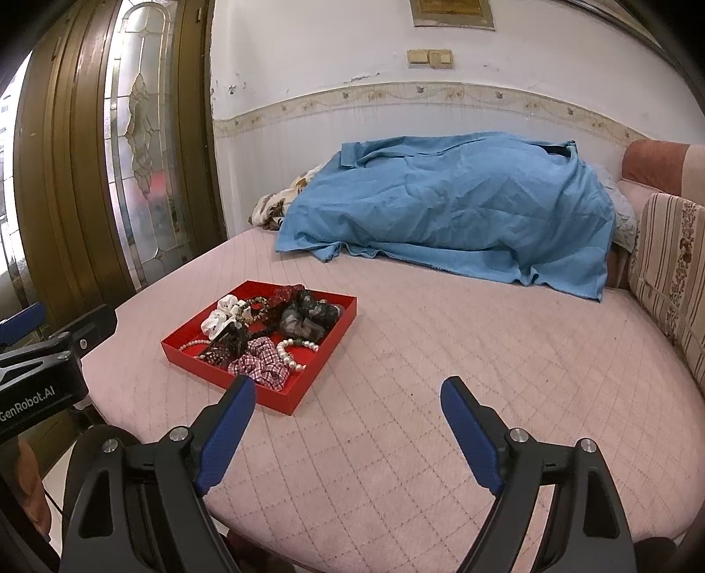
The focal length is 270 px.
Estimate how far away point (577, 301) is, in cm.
46.4
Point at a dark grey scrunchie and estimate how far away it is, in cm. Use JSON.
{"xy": [304, 321], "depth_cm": 38.7}
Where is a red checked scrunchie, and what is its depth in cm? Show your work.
Position in the image: (265, 366)
Endpoints: (244, 353), (290, 372)
Span in the image = sqrt((290 - 244)^2 + (372 - 353)^2) = 50 px
True span ≈ 6.3 cm
Distance = focal length * true span / span in the image = 270 * 6.3 / 50 = 34.0 cm
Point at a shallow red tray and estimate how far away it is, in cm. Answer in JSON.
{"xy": [269, 400], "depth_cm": 28.3}
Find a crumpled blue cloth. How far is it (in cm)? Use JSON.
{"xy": [450, 207], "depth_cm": 61.5}
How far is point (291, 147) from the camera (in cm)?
104.3
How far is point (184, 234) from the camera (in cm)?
107.6
